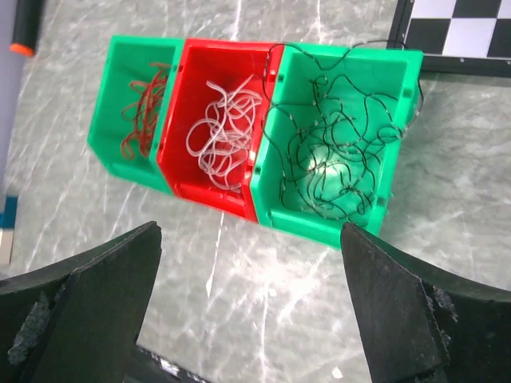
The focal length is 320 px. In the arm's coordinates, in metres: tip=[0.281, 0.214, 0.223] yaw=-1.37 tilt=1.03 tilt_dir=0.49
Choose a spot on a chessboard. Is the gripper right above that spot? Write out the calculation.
Chessboard: at (461, 36)
Spot straight below the gripper: (333, 223)
Error right in the image ≈ 0.118 m
Error up in the image ≈ 0.172 m
Image right, in the arm's axes = (cos(yaw), sin(yaw)) = (cos(-1.37), sin(-1.37)) = (0.199, -0.980)
Image up, in the arm's axes = (-sin(yaw), cos(yaw)) = (0.980, 0.199)
Move = error right × image right + error up × image up = 0.118 × (0.199, -0.980) + 0.172 × (0.980, 0.199) = (0.192, -0.081) m
New position = tip + move = (0.281, 0.214) + (0.192, -0.081) = (0.473, 0.133) m
Length of the move = √(0.192² + (-0.081)²) = 0.208 m
Lined up (within 0.02 m)? 0.208 ≥ 0.02, so no
